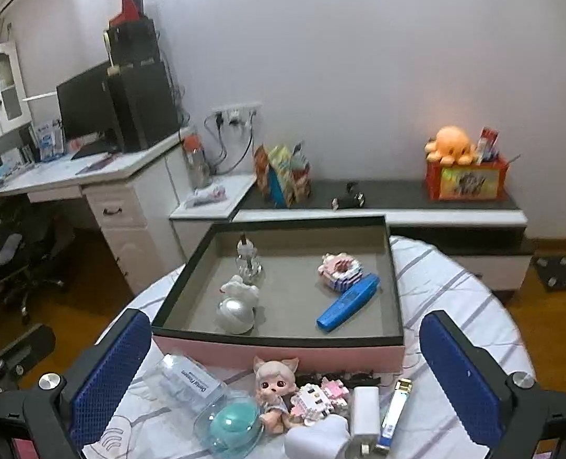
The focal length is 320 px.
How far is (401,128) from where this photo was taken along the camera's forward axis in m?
1.273

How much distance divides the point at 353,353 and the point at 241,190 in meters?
1.203

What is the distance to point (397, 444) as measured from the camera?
234 millimetres

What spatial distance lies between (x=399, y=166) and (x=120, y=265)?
1.383 m

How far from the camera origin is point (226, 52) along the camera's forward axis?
1.281 metres

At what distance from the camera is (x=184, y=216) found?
1337mm

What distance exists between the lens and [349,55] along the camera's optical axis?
3.828 ft

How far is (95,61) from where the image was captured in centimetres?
143.8

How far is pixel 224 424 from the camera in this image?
0.852 feet

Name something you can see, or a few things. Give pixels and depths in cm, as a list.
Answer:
- white holder (320, 444): 21.3 cm
- pink box (289, 352): 31.0 cm
- floss packet (190, 383): 29.7 cm
- small bottle (248, 257): 46.0 cm
- pink block toy (321, 396): 27.5 cm
- pink block model (340, 272): 42.9 cm

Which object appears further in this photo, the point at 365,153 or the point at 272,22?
the point at 365,153

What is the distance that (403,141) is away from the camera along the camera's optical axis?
1.300 meters

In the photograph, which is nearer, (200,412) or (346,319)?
(200,412)

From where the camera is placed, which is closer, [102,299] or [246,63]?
[246,63]

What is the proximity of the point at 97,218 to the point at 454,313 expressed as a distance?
1387 mm

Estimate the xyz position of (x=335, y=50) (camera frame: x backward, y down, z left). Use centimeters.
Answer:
(-117.1, -73.6, -21.9)

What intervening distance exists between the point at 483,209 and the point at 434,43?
0.695 m

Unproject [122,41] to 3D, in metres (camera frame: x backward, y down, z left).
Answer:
(-1.065, -0.786, 0.678)
